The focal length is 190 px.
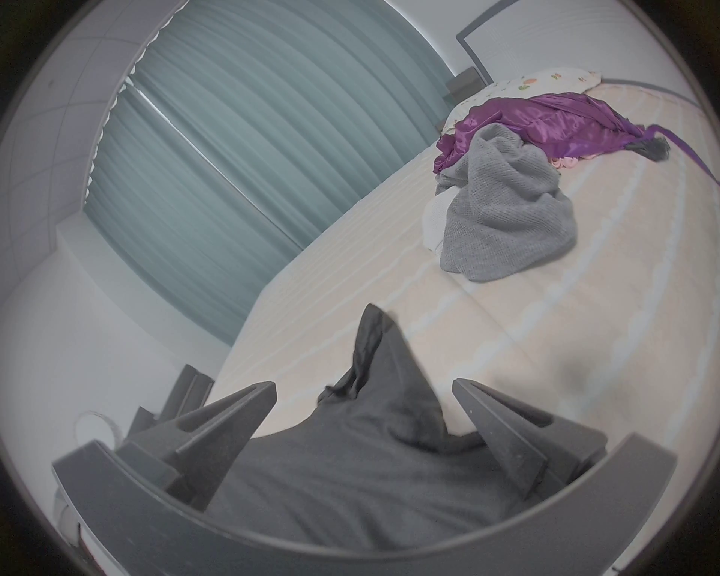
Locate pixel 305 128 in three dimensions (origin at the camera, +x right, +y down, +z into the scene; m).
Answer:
(-0.349, -1.030, 1.004)

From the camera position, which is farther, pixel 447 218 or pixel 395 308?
pixel 395 308

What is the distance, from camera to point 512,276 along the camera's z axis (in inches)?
6.57

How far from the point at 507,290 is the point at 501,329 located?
0.145 ft

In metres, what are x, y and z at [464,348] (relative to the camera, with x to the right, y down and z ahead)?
(0.097, 0.055, 0.162)

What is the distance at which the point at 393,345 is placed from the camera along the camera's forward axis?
0.21 meters

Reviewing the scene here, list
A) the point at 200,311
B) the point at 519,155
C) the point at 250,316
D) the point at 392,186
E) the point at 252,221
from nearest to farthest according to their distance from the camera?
the point at 519,155, the point at 392,186, the point at 250,316, the point at 252,221, the point at 200,311

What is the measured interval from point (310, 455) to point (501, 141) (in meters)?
0.41

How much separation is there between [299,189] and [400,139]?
771mm

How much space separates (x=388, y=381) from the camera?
0.617ft

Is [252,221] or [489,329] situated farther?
[252,221]

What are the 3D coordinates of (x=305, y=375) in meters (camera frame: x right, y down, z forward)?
(-0.088, 0.143, 0.296)

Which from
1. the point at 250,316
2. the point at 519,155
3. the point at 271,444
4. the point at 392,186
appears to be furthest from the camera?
the point at 250,316

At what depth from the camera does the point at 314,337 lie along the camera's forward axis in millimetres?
357

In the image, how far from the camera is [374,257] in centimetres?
41.1

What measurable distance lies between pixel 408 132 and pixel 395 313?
1.37 metres

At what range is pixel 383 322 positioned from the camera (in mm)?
237

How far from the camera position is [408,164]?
0.87 m

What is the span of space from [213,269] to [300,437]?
1849 millimetres

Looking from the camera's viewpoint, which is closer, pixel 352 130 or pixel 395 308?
pixel 395 308

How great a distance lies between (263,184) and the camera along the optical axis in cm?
118.0

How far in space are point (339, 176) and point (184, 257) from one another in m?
1.57

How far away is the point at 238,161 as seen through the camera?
1063 mm
